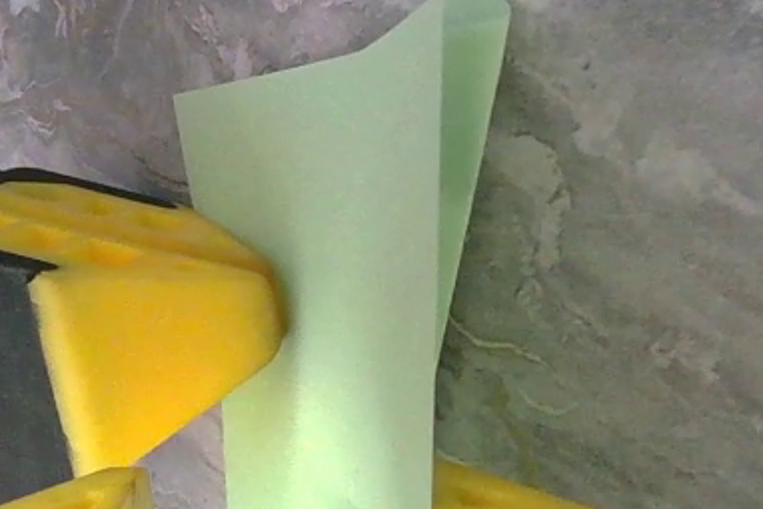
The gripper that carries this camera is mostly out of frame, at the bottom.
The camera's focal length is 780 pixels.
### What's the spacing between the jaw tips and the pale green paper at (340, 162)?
5.0 cm

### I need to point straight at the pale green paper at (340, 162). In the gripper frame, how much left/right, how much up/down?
1.0 cm to the right / 2.7 cm up

